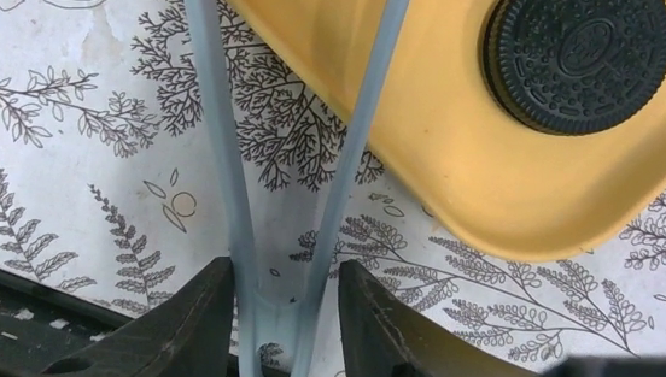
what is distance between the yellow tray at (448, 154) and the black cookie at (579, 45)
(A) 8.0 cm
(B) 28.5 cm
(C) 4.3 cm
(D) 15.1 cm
C

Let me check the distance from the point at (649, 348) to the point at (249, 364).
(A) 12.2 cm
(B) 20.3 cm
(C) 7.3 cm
A

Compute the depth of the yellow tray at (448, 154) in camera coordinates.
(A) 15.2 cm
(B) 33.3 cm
A

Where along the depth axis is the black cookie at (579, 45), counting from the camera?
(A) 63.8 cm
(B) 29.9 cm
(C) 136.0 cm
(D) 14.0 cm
D

